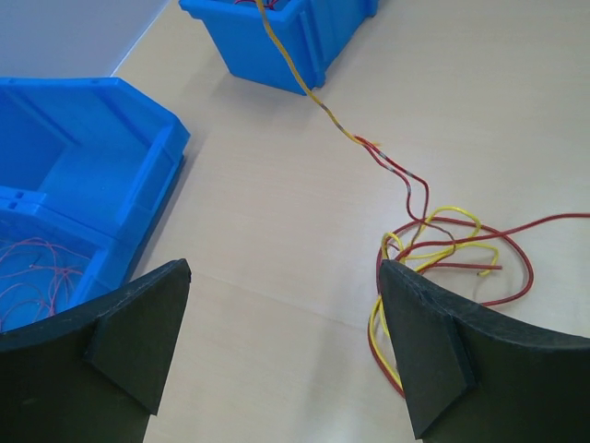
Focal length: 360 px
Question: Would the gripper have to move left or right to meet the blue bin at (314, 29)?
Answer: right

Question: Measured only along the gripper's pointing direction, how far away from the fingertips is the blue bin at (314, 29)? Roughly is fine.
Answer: 13 inches

